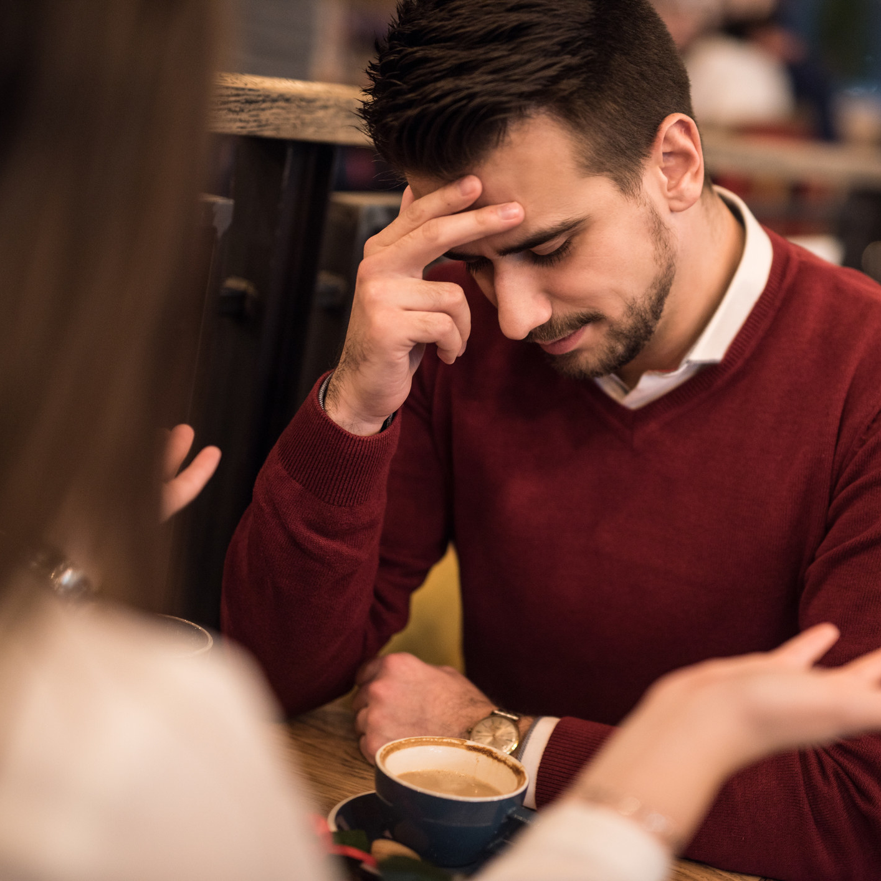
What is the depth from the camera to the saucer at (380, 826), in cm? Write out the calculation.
Edge pixels: (326, 817), (514, 837)
Actual span parallel to the image plane ≈ 15.5 cm
Span in pixels = sqrt((514 - 326)^2 + (837 - 817)^2) = 189 px
Focal length ≈ 1190 px
Distance from the camera = focal length * actual span / span in pixels = 1190 * 15.5 / 189 = 97.6 cm
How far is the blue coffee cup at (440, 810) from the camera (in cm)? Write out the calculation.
Edge pixels: (376, 789), (526, 789)
Actual span parallel to the image plane ≈ 11.9 cm
Span in pixels = 526 - 376 = 150 px
Distance from the camera = focal length * actual span / span in pixels = 1190 * 11.9 / 150 = 94.4 cm
